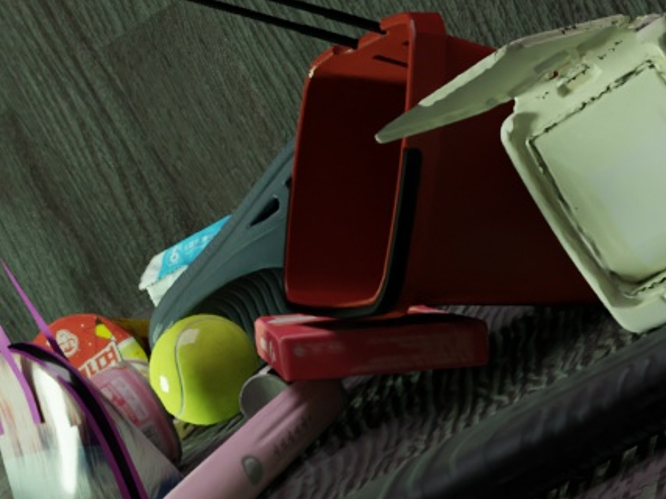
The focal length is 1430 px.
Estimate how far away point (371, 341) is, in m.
0.65
